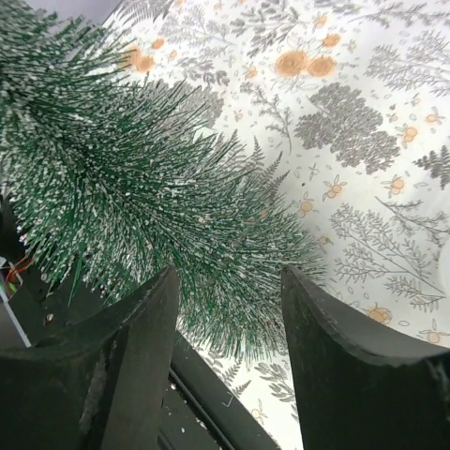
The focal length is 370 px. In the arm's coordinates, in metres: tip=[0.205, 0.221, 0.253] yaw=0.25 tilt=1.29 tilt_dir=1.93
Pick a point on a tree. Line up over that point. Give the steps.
Tree: pixel (112, 172)
Where the gripper would land: (324, 337)
Error right in the image ≈ -0.048 m
Error up in the image ≈ 0.049 m
Image right, in the arm's axes = (cos(yaw), sin(yaw)) = (cos(0.25), sin(0.25)) = (0.969, 0.247)
Image up, in the arm's axes = (-sin(yaw), cos(yaw)) = (-0.247, 0.969)
Move = error right × image right + error up × image up = -0.048 × (0.969, 0.247) + 0.049 × (-0.247, 0.969) = (-0.059, 0.036) m
Goal = tip + move = (0.205, 0.221) + (-0.059, 0.036) = (0.146, 0.257) m
Distance to move = √((-0.059)² + 0.036²) = 0.069 m
Lined up before the move (within 0.02 m)? 0.069 ≥ 0.02, so no
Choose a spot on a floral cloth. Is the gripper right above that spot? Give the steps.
Floral cloth: pixel (387, 102)
Where the gripper would land: (324, 337)
Error right in the image ≈ 0.097 m
Error up in the image ≈ 0.243 m
Image right, in the arm's axes = (cos(yaw), sin(yaw)) = (cos(0.25), sin(0.25)) = (0.969, 0.247)
Image up, in the arm's axes = (-sin(yaw), cos(yaw)) = (-0.247, 0.969)
Move = error right × image right + error up × image up = 0.097 × (0.969, 0.247) + 0.243 × (-0.247, 0.969) = (0.034, 0.259) m
Goal = tip + move = (0.205, 0.221) + (0.034, 0.259) = (0.239, 0.480) m
Distance to move = √(0.034² + 0.259²) = 0.261 m
Lined up (within 0.02 m)? 0.261 ≥ 0.02, so no
